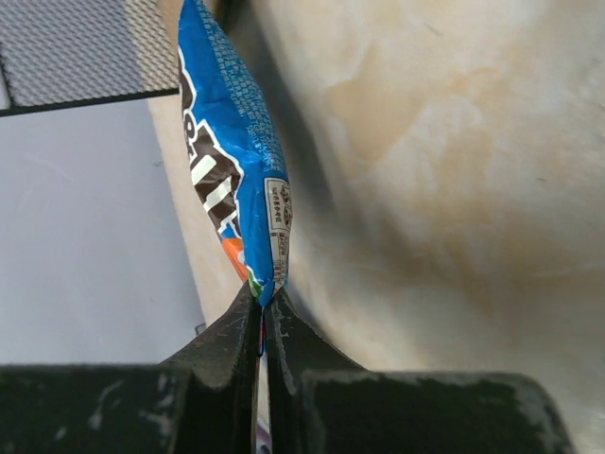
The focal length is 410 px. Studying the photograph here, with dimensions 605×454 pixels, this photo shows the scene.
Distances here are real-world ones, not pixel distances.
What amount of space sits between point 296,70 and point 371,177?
5.0 centimetres

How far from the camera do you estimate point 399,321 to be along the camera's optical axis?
0.134 m

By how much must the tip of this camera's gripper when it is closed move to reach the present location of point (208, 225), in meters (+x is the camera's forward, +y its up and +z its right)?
(0.172, 0.023, -0.061)

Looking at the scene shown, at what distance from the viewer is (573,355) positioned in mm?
85

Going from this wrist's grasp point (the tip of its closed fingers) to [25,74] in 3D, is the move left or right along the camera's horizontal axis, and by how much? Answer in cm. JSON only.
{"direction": "left", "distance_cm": 11.5}

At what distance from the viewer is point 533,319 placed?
9.1 centimetres

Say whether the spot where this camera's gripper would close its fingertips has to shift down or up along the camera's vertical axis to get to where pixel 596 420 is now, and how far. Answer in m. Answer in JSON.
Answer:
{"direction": "down", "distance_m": 0.017}

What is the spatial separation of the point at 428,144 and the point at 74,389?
9.3 cm

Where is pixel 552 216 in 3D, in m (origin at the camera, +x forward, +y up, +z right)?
(0.081, 0.002, 0.048)

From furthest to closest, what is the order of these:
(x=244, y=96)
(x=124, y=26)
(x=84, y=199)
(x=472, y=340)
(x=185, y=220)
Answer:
(x=84, y=199)
(x=185, y=220)
(x=124, y=26)
(x=244, y=96)
(x=472, y=340)

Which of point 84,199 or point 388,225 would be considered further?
point 84,199

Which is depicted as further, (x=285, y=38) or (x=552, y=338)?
(x=285, y=38)

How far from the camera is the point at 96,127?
41.6 cm

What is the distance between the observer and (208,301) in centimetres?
40.9

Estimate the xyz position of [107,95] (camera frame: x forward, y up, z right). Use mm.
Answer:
(196, 65, -97)

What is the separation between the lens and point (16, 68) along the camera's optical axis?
0.590 ft

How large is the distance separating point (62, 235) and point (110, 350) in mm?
147

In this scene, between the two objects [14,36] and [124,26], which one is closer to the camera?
[14,36]

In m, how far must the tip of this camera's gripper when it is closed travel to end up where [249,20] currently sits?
0.106

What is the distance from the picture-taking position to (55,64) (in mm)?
188

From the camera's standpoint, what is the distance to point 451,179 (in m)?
0.100

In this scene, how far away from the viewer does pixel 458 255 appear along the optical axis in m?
0.104

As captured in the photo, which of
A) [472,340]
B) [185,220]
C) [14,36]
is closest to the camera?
[472,340]

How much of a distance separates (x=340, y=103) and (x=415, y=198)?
0.039 m

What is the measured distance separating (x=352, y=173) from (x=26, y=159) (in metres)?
0.390

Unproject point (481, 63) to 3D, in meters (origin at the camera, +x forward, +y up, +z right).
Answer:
(0.084, 0.033, 0.036)

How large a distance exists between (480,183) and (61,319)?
46.9cm
